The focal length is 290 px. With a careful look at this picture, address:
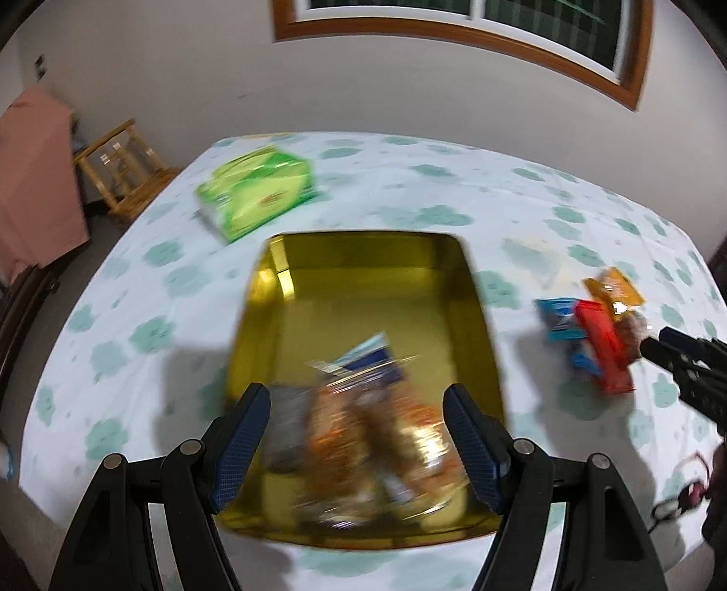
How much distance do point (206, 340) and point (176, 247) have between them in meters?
0.16

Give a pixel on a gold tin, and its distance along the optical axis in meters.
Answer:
(372, 292), 0.272 meters

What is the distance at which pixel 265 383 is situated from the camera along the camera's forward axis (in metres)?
0.22

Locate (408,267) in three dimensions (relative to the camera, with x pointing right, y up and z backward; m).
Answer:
(0.044, 0.027, -0.285)

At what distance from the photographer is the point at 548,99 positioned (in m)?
0.81

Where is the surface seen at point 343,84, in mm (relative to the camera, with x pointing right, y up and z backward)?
(-72, 831, -939)

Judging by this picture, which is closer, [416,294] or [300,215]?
[416,294]

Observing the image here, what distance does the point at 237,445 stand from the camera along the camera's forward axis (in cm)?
7.5

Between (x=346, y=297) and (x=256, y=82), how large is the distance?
1.20 meters

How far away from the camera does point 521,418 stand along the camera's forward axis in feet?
0.65

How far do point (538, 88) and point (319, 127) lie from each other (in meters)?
0.93

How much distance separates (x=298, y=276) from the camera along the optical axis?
0.918 ft

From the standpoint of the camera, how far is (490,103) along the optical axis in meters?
0.90

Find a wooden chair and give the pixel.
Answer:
(119,173)

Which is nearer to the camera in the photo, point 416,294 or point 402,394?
point 402,394

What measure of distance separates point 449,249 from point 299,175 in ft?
0.66

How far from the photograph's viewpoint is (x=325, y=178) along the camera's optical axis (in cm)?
40.3

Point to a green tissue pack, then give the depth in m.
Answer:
(258, 192), 0.311 m

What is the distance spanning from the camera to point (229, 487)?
64mm

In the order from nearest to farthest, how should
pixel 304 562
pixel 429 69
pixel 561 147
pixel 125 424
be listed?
pixel 304 562 < pixel 125 424 < pixel 429 69 < pixel 561 147
